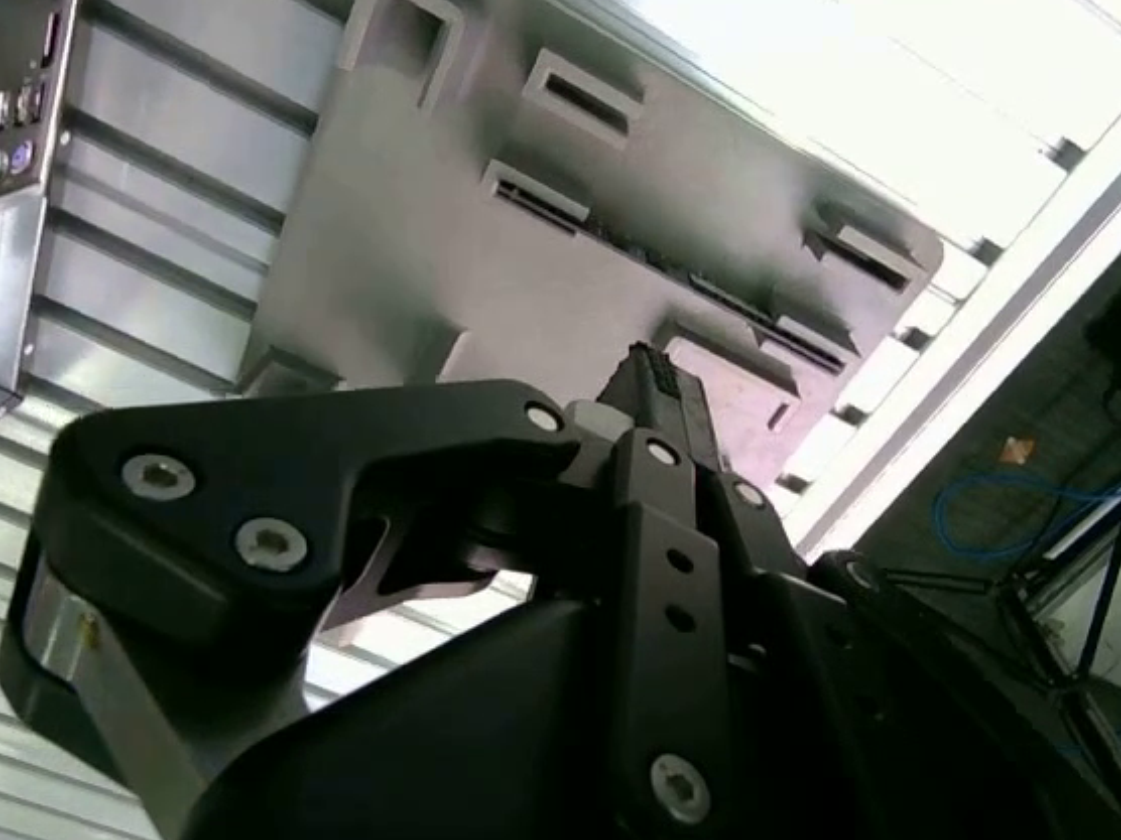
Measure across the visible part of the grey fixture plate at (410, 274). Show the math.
Physical size ≈ 22.0 cm
Edges: (313, 149), (889, 332)
Size in pixels = √((889 − 313)² + (332 − 149)²) = 604 px
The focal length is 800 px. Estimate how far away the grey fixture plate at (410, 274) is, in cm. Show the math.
Distance from the camera = focal length × physical size ÷ size in pixels = 800 × 22.0 ÷ 604 = 29.1 cm
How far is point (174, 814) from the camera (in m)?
0.068
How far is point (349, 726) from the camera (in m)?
0.065
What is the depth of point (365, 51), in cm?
23.1
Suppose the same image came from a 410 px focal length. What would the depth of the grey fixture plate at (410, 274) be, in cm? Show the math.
Distance from the camera = focal length × physical size ÷ size in pixels = 410 × 22.0 ÷ 604 = 14.9 cm
